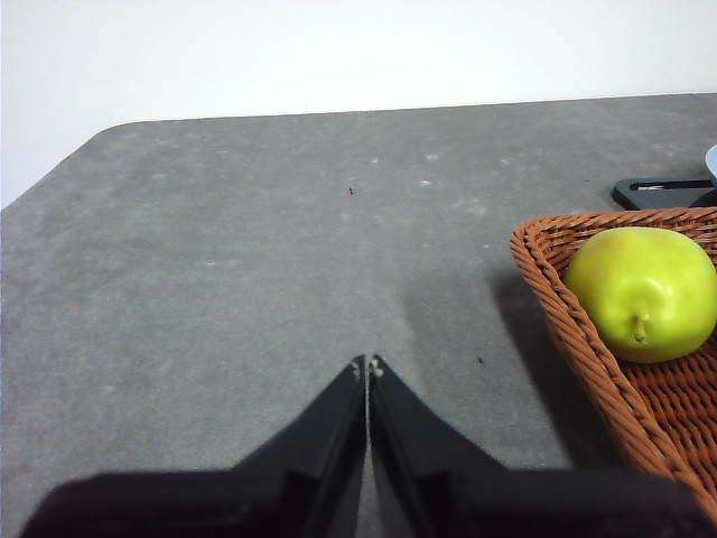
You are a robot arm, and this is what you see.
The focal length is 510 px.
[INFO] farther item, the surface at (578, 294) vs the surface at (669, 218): the surface at (669, 218)
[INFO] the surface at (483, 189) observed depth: 50.0 cm
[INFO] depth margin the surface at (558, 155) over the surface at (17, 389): 27.0 cm
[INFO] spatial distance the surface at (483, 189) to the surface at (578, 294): 25.9 cm
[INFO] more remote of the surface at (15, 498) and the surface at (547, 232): the surface at (547, 232)
